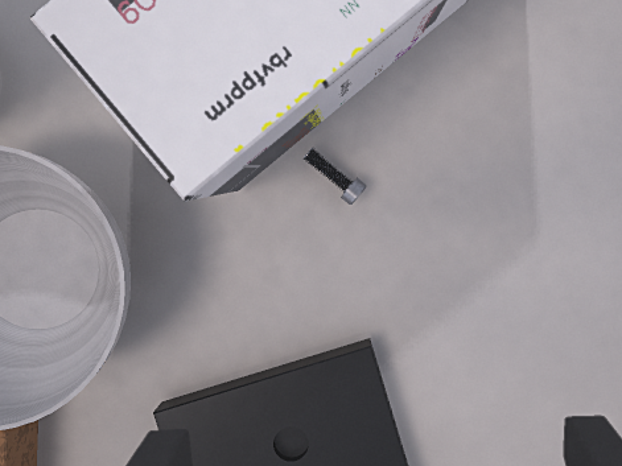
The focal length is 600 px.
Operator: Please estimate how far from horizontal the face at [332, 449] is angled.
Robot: 0 deg
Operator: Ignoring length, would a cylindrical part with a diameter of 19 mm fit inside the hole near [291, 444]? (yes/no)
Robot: no
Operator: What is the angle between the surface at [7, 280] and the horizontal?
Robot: 0 deg
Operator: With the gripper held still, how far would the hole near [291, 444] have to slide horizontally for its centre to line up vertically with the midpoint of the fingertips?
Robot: 53 mm
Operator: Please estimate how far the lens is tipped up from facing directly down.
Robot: 7 deg
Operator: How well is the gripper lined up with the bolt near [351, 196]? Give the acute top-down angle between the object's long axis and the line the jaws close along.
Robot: 42 deg
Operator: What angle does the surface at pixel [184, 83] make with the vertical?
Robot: 90 deg
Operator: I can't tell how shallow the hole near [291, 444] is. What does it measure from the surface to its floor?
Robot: 3 mm
